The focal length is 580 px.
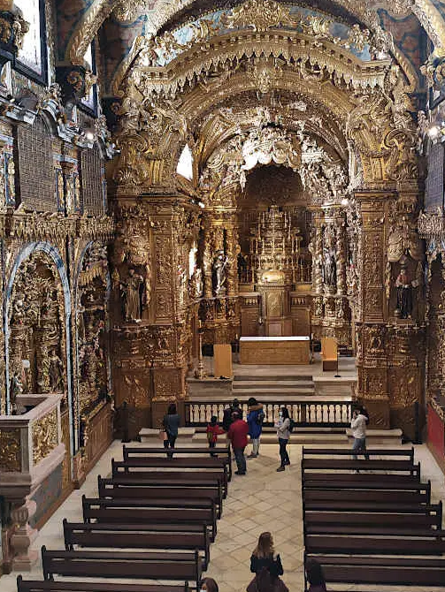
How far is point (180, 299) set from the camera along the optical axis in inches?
663

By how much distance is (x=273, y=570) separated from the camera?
7302 mm

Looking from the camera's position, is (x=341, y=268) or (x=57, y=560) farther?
(x=341, y=268)

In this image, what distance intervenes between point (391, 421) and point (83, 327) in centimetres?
829

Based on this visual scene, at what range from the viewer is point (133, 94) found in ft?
49.5

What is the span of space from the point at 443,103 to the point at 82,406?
10.5m

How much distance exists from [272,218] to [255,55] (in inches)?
396

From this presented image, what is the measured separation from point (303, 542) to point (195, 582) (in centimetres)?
254

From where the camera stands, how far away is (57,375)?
12.1 meters

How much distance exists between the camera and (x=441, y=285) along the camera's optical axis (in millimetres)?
14047

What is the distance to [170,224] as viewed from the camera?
52.3 feet

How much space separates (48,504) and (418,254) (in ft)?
33.4

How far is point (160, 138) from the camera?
15.6 m

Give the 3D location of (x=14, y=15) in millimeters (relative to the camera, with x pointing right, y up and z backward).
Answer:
(-3169, 4294, -8922)

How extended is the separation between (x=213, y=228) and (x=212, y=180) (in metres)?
2.11

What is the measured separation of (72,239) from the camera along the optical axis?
41.5 ft

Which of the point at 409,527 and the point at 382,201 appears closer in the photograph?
the point at 409,527

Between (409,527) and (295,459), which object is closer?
(409,527)

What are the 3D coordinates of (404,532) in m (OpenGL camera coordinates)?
(2.81, -3.63, -9.00)

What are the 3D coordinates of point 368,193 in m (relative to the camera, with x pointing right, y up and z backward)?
(3.83, 2.71, -15.03)

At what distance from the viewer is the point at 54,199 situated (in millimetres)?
11711

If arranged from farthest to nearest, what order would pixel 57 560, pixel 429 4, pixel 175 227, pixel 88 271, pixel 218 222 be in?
pixel 218 222 → pixel 175 227 → pixel 88 271 → pixel 429 4 → pixel 57 560

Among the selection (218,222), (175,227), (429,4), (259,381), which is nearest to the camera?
(429,4)
